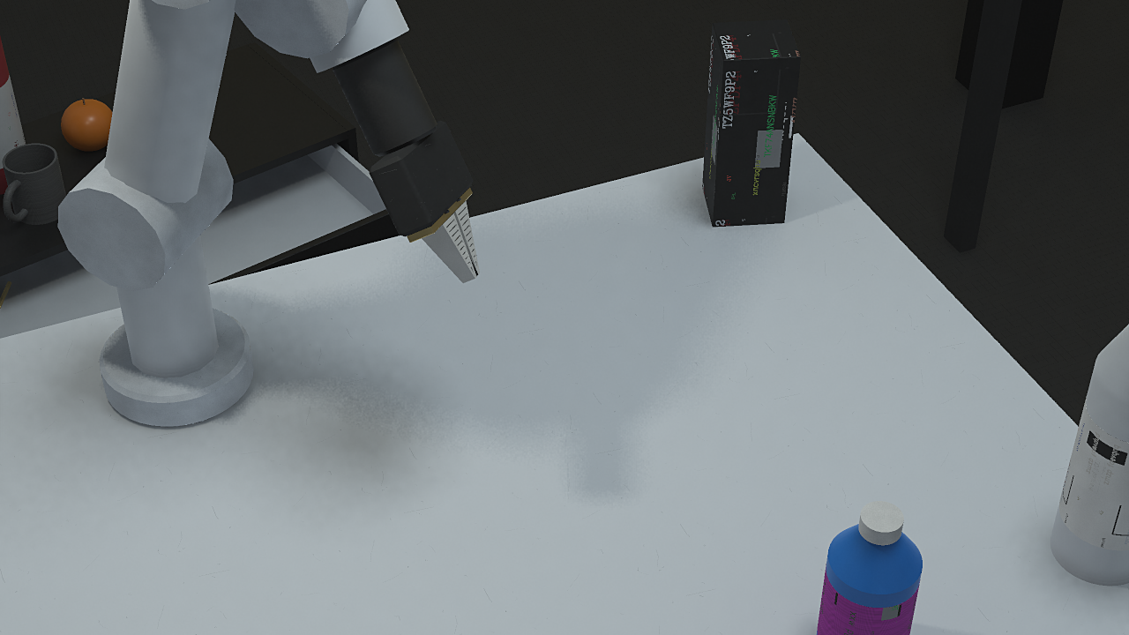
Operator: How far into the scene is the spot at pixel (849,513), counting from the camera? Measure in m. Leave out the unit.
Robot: 1.4
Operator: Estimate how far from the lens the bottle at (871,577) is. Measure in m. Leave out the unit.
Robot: 1.2
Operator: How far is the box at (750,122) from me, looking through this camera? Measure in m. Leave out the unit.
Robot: 1.6
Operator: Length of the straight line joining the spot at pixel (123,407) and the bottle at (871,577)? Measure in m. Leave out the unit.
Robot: 0.7
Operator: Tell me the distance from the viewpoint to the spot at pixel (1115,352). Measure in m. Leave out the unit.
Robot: 1.3
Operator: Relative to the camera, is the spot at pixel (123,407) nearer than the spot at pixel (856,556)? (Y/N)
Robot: N
